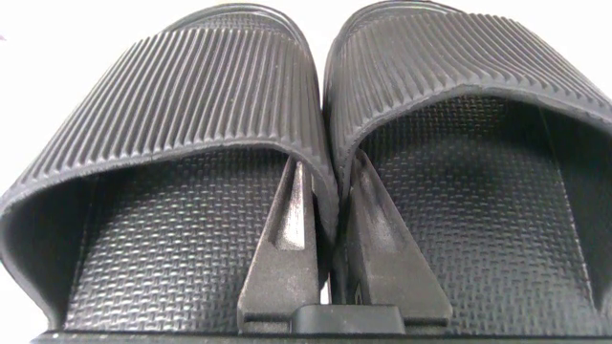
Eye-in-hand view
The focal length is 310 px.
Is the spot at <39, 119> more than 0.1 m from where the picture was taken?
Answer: yes
